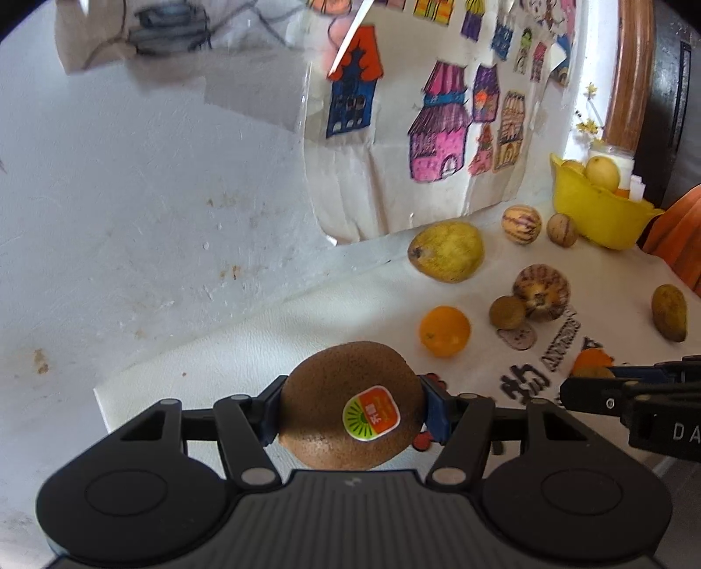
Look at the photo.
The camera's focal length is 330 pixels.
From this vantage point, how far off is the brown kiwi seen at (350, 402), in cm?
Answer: Roughly 10.8 centimeters.
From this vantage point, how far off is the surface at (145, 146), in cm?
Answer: Roughly 12.3 centimeters.
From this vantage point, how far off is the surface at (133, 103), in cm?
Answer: Roughly 10.6 centimeters.
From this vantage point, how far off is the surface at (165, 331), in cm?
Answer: Roughly 18.6 centimeters.
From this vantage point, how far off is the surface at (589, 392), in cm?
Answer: Roughly 12.6 centimeters.
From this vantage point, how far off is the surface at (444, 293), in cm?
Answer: Roughly 26.8 centimeters.
